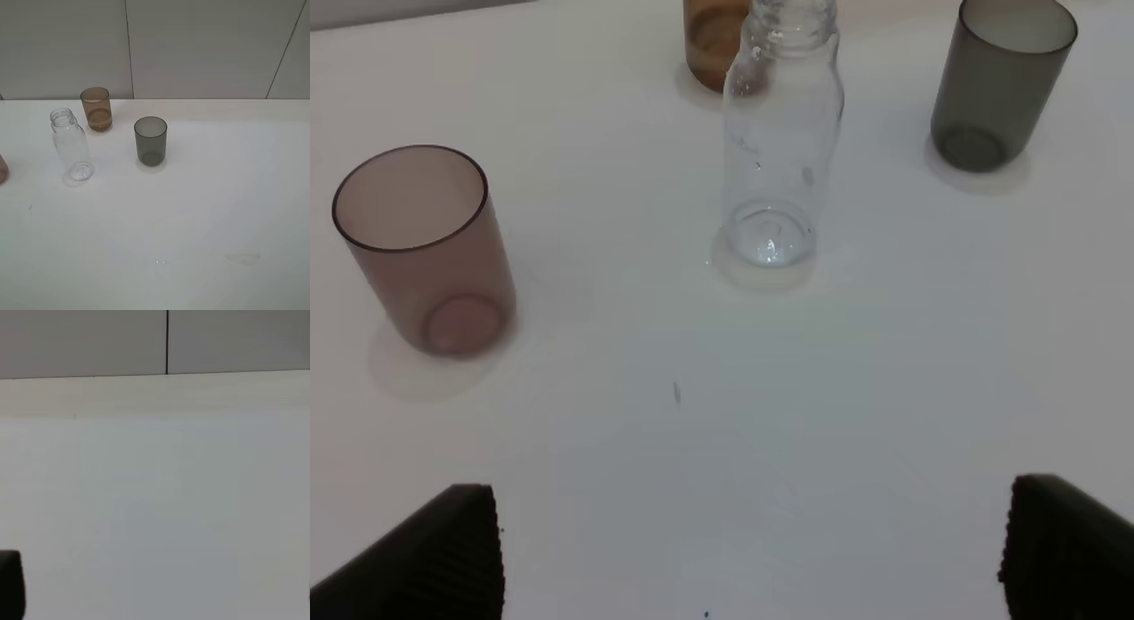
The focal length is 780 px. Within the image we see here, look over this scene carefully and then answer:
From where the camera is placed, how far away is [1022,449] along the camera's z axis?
393mm

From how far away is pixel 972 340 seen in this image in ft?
1.43

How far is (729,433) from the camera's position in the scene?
1.292 ft

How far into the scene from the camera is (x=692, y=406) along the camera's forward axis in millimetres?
403

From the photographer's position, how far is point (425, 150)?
1.241 ft

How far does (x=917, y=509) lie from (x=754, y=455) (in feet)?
0.27

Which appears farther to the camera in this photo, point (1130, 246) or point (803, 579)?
point (1130, 246)

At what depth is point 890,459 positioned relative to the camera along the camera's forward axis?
38.8 cm

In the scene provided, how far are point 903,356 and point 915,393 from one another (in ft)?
0.08

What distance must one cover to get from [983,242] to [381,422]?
1.164 ft

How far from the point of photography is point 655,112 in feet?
1.81

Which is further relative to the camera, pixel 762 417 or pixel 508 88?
pixel 508 88

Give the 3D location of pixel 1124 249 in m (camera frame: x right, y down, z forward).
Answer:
(0.245, -0.033, 0.480)

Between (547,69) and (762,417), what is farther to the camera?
(547,69)

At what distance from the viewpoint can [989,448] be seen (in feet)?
1.29

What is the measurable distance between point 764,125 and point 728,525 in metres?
0.19

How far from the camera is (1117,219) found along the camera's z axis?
49.6 centimetres

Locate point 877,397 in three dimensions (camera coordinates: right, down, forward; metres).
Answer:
(0.082, 0.048, 0.410)

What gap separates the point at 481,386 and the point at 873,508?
20.6 centimetres

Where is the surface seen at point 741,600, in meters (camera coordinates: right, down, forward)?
(0.009, 0.129, 0.343)

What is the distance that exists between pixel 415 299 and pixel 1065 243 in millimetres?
374
